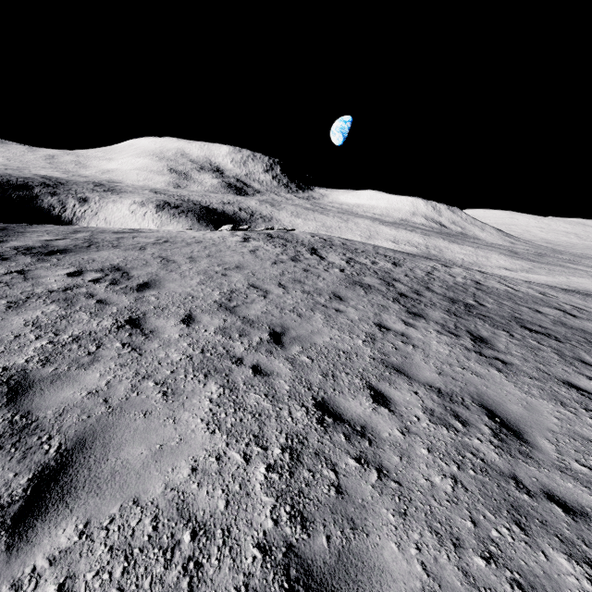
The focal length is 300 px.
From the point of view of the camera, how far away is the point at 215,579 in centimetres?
217

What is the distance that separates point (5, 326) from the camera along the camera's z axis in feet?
16.2

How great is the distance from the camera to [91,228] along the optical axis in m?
15.1

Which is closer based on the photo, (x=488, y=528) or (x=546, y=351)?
(x=488, y=528)

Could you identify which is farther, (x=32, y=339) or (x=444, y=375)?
(x=444, y=375)

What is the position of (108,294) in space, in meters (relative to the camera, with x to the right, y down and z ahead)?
(-4.38, -0.03, 6.93)

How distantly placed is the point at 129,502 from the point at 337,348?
14.2 ft

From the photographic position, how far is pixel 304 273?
483 inches

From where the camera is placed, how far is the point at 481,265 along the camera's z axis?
77125 mm

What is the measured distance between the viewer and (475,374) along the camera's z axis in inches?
240

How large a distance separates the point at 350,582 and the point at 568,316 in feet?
49.7

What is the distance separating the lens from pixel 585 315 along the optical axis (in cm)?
1325

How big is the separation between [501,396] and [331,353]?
3165 mm

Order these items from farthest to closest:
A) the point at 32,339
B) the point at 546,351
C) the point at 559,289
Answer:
the point at 559,289 > the point at 546,351 > the point at 32,339

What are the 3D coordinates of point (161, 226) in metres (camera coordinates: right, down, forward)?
(-36.15, -18.76, 79.50)

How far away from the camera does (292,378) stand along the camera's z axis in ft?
15.9

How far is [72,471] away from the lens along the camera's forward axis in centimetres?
280

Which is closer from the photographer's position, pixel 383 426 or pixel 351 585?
pixel 351 585

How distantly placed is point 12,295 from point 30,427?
439cm

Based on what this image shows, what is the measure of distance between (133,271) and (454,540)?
931cm

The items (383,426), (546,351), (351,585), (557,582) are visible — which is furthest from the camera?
(546,351)

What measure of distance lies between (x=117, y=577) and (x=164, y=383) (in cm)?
235

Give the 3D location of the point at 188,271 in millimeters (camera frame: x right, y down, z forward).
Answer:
(-3564, -811, 9789)
